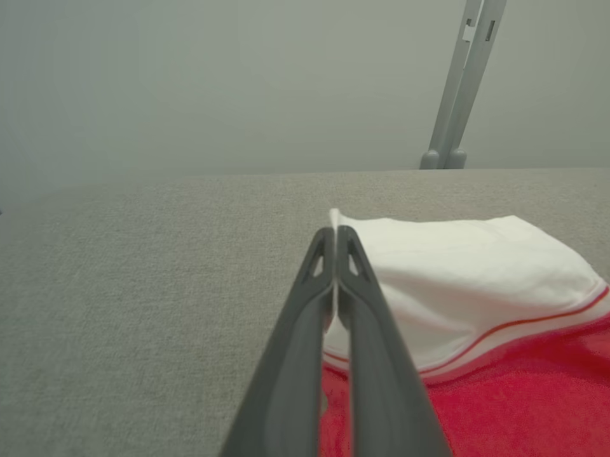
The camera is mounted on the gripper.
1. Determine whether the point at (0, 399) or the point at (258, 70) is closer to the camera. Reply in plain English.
The point at (0, 399), by the look of it.
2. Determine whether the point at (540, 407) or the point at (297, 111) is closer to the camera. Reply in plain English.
The point at (540, 407), by the look of it.
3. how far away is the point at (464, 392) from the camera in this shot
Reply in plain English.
It's 167 millimeters away.
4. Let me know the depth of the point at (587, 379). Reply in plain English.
The point at (587, 379) sits about 169 millimeters away.
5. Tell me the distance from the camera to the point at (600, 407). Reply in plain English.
155 millimeters or so.
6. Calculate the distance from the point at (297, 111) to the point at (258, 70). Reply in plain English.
It's about 102 millimeters.
